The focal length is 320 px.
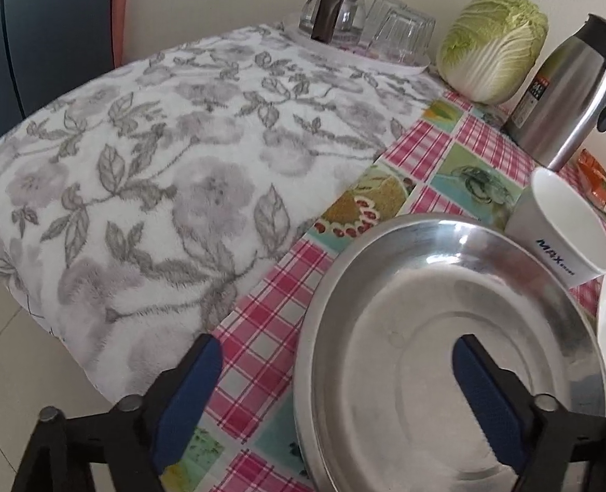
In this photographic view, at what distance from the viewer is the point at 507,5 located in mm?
282

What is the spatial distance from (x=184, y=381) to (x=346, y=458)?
0.307 ft

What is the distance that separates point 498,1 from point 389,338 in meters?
0.480

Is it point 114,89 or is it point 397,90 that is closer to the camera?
point 114,89

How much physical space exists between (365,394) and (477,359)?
3.24 inches

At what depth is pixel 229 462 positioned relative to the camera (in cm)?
12.3

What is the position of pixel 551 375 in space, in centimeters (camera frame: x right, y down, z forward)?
(18.6, 9.9, 17.2)

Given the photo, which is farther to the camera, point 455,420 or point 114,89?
point 114,89

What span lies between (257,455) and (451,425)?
0.359ft

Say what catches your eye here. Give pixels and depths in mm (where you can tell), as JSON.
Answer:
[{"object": "round steel plate", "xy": [414, 319], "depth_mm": 186}, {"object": "grey floral towel", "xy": [154, 184], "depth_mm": 212}, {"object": "steel thermos", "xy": [569, 97], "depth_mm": 298}, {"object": "white bowl", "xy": [565, 232]}, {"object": "cabbage", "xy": [492, 45], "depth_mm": 334}]

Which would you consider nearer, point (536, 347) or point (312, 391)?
point (312, 391)

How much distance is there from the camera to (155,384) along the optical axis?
7.9 cm

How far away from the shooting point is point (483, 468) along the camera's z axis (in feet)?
0.430

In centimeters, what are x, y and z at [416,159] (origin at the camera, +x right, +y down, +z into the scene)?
(11.0, -8.6, 29.0)

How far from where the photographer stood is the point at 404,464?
5.19 inches

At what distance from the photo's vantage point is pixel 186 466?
118 millimetres

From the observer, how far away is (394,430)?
143 millimetres

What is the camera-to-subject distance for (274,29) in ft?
1.520
